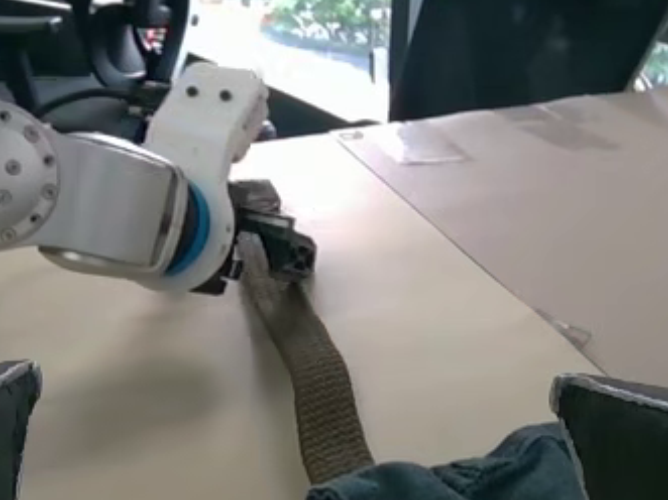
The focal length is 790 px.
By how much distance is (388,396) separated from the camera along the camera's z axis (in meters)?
0.36

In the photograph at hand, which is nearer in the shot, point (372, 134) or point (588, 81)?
point (372, 134)

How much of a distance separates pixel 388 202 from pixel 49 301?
0.836ft

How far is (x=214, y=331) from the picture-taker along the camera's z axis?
40.5 cm

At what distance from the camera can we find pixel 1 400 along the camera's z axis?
86 mm

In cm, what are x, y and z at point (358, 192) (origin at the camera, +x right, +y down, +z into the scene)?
(1.7, -4.1, 59.2)

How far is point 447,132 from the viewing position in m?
0.73

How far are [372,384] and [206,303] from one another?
111 millimetres

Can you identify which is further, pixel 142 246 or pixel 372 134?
pixel 372 134

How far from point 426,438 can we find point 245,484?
81 mm

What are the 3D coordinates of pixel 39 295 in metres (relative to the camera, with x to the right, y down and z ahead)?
(-0.165, 0.025, 0.431)

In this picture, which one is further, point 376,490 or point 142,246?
point 142,246

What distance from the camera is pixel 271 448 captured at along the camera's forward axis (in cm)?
32.6

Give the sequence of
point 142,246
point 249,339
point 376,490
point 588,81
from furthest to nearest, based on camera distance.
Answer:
point 588,81 > point 249,339 > point 142,246 > point 376,490

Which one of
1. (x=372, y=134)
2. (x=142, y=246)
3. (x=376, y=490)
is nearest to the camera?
(x=376, y=490)

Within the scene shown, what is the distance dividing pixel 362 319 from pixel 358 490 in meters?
0.16

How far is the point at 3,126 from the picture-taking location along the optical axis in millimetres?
291

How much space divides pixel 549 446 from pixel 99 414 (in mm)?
189

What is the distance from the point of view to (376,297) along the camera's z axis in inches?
17.58

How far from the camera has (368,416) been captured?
0.35 metres

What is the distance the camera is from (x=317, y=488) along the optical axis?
266mm

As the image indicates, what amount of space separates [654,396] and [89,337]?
1.136 feet

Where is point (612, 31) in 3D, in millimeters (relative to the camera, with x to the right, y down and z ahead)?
(310, -243, 935)
